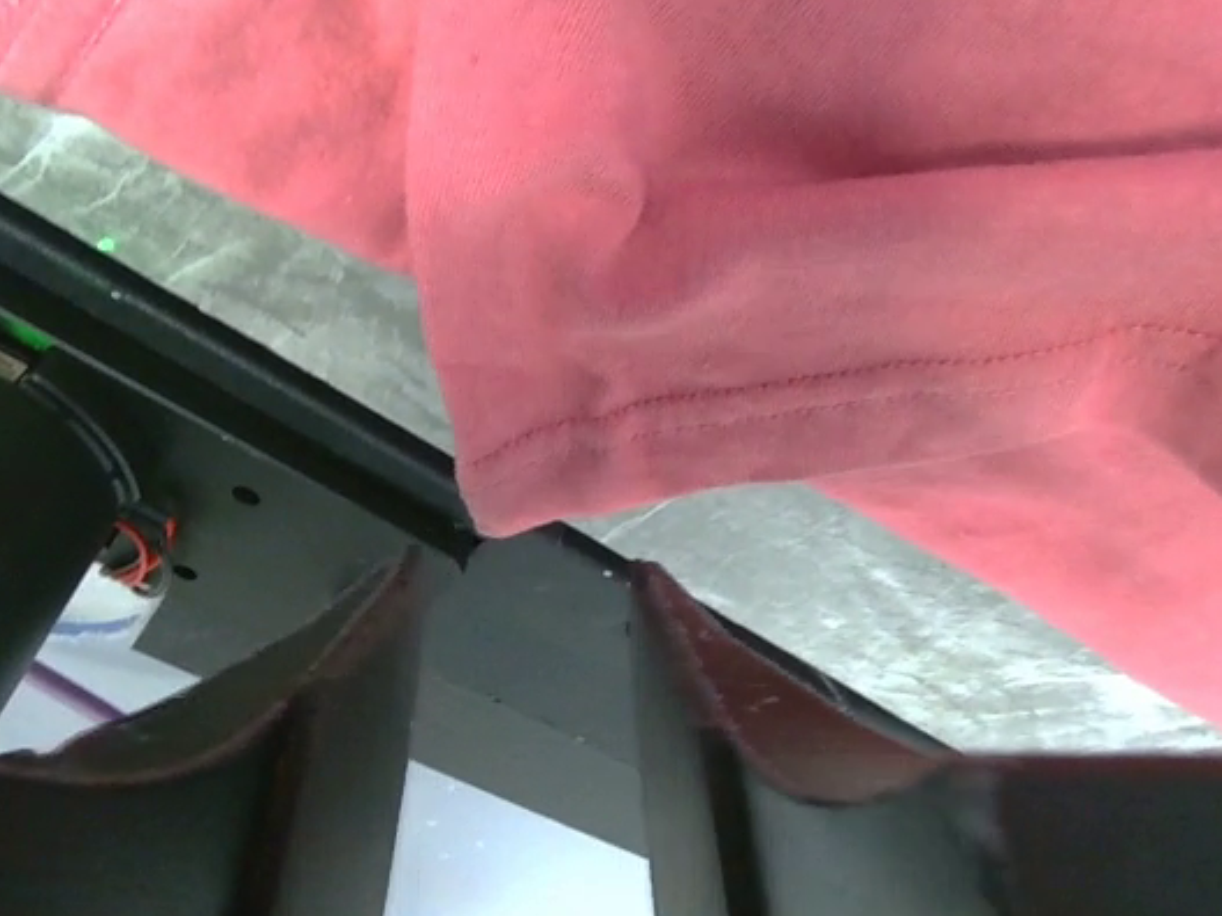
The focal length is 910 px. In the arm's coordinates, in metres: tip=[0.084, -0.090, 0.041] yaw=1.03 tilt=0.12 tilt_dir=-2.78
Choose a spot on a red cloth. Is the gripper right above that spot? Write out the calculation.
Red cloth: at (903, 207)
Where the gripper would land: (536, 518)
Error right in the picture ≈ 0.047 m
Error up in the picture ≈ 0.060 m
Picture right, in the arm's axes = (cos(yaw), sin(yaw)) = (cos(1.03), sin(1.03)) = (0.515, 0.857)
Picture up, in the arm's axes = (-sin(yaw), cos(yaw)) = (-0.857, 0.515)
Move = error right * picture right + error up * picture up = 0.047 * (0.515, 0.857) + 0.060 * (-0.857, 0.515) = (-0.027, 0.071) m
Target = tip + move = (0.084, -0.090) + (-0.027, 0.071) = (0.057, -0.019) m
Distance to move = sqrt((-0.027)^2 + 0.071^2) = 0.076 m
Lined up (within 0.02 m)? 0.076 >= 0.02, so no
